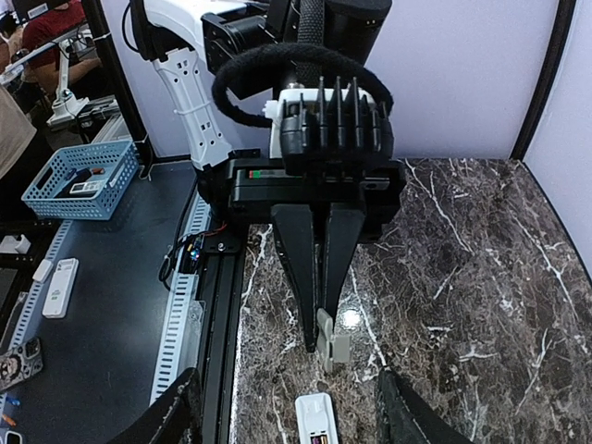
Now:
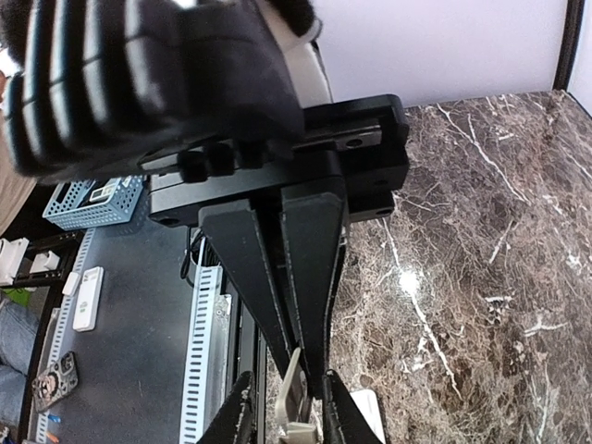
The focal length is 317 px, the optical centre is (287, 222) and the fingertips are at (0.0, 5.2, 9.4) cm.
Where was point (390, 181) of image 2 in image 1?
[385, 216]
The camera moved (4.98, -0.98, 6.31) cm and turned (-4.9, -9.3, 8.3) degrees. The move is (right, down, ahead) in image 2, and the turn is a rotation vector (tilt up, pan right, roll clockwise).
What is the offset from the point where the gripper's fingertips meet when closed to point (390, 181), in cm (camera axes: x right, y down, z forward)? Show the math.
In image 1: (385, 216)
Lens distortion: small
Without the rotation = (385, 216) rotated by (4.9, 9.3, -8.3) degrees = (442, 168)
Disparity in x = 442 - 390 = 52 px
Pixels from centre = 442 - 287 = 155 px
Depth = (focal length × move right - pixels from centre × move ahead) / disparity = (317 × 4.98 - 155 × 6.31) / 52 = (1578.66 - 978.05) / 52 = 600.61 / 52 = 11.6 cm
Right of the camera ≈ 3.9 cm
Down from the camera ≈ -1.6 cm
From the fingertips = (right, down, depth) - fingertips = (3.9, -1.6, 11.6) - (0.0, 5.2, 9.4) = (3.9, -6.8, 2.2) cm
Between the fingers? no
